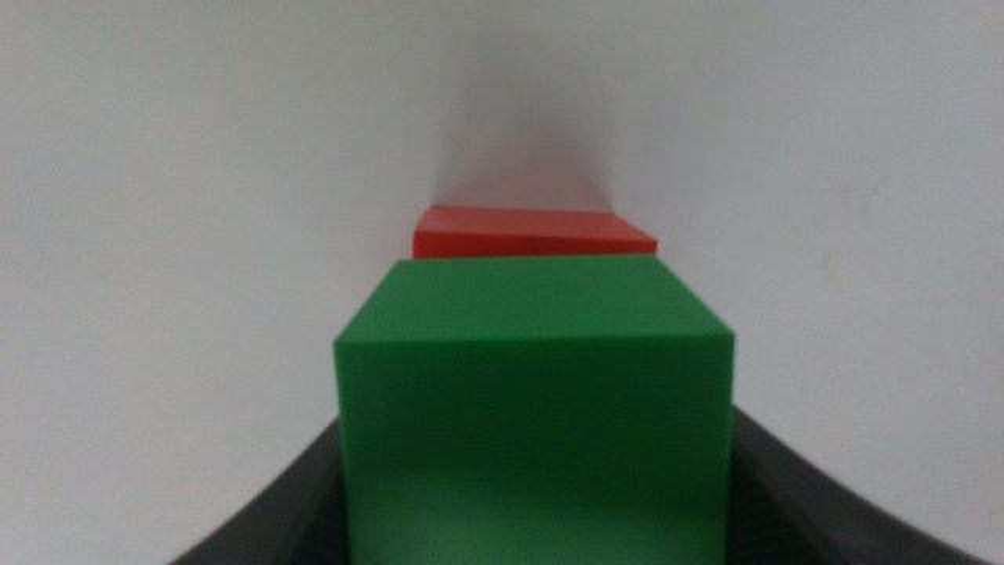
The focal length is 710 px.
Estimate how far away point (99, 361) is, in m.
0.197
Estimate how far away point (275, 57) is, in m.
0.180
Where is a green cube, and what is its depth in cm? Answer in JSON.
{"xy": [535, 369], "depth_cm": 9.7}
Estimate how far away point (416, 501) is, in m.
0.101
